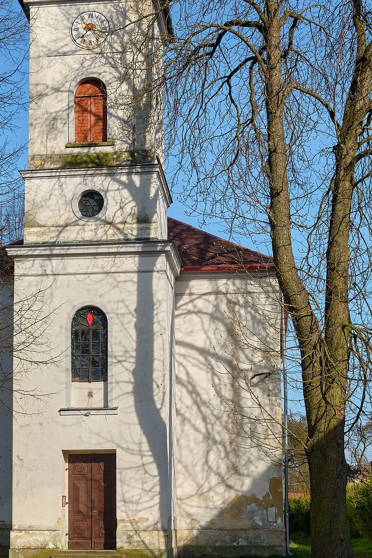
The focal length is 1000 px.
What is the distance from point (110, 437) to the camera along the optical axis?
72.1ft

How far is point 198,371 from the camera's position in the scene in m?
24.8

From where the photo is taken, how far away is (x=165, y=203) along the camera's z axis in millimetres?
25145

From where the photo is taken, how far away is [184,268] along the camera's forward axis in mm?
24816

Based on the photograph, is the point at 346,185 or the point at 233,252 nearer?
the point at 346,185

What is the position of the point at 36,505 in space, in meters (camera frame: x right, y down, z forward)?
(-3.25, 4.91, 21.71)

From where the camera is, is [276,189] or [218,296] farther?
[218,296]

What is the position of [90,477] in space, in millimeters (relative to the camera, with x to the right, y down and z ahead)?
(-2129, 4407, 22243)

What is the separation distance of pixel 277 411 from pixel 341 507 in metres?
6.63

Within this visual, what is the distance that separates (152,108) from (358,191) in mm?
6085

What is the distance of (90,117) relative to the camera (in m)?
23.4

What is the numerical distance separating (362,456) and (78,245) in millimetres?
8029

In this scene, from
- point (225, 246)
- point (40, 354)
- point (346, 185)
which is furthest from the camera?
point (225, 246)

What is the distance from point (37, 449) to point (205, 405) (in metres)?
4.67

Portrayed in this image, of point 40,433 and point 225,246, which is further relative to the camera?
point 225,246

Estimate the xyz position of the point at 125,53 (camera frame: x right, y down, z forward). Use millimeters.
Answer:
(-1418, -5265, 23361)

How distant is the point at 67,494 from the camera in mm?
22102

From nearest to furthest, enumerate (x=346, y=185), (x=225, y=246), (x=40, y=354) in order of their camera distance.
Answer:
(x=346, y=185) < (x=40, y=354) < (x=225, y=246)

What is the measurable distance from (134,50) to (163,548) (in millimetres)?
11072

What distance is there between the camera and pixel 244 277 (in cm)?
2501

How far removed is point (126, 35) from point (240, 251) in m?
5.92

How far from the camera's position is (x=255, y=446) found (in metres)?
24.2

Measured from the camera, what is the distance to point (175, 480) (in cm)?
2432
